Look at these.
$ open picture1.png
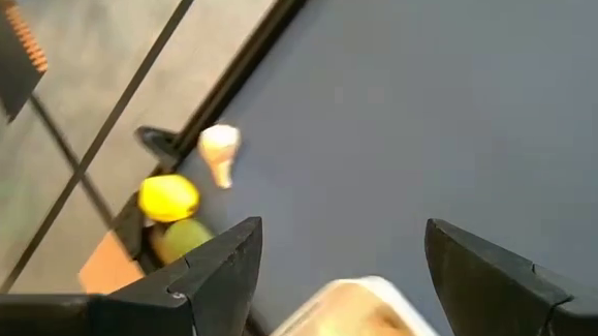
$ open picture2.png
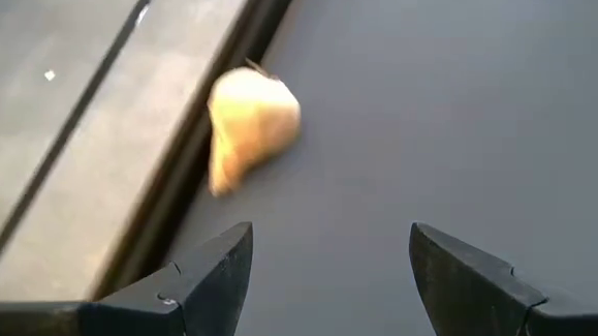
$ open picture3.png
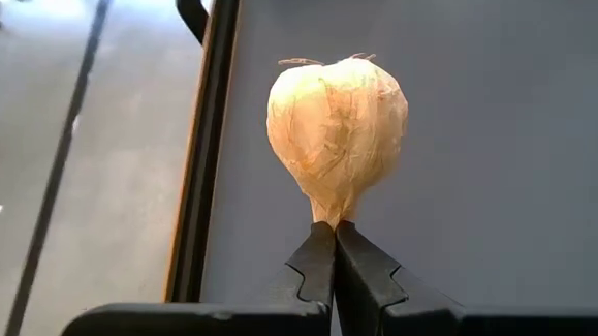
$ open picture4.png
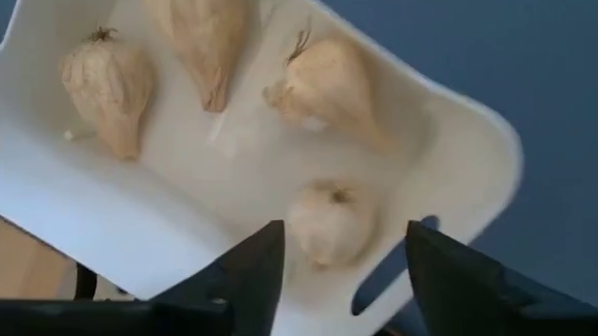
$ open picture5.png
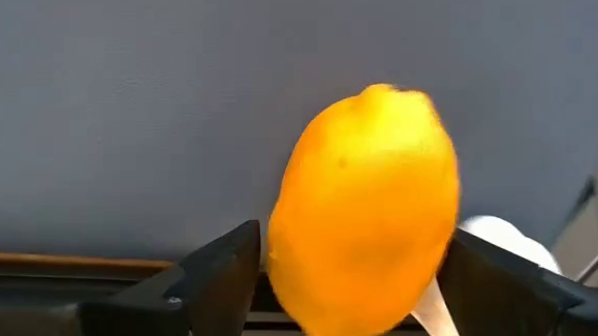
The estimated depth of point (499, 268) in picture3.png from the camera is 9 in.
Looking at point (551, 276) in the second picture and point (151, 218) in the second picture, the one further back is point (151, 218) in the second picture.
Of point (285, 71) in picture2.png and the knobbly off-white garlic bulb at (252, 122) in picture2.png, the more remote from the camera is point (285, 71) in picture2.png.
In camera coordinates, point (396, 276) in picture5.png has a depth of 3 in.
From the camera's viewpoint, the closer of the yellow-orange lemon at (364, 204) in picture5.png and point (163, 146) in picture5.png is the yellow-orange lemon at (364, 204) in picture5.png.
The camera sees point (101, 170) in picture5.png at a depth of 5 in.
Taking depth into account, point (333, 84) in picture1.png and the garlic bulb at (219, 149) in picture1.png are 5 in apart.
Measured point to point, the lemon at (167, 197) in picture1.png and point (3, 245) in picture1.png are 98 in apart.
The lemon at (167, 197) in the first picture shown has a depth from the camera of 14 in.
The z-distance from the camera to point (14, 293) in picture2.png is 46 in.
